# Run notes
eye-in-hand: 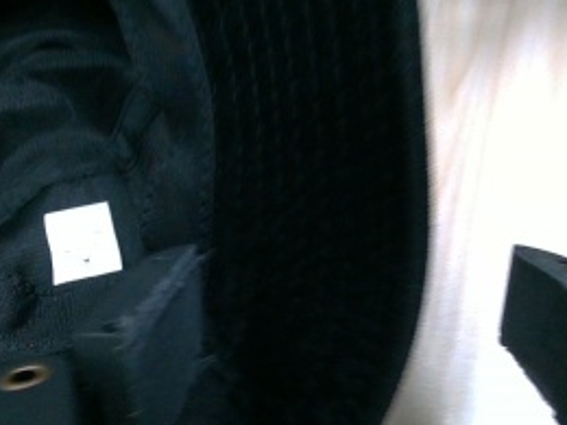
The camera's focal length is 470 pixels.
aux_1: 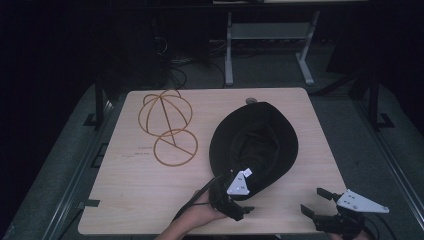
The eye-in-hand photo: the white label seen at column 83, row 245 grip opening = 0.023 m
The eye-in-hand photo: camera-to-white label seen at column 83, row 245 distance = 0.160 m
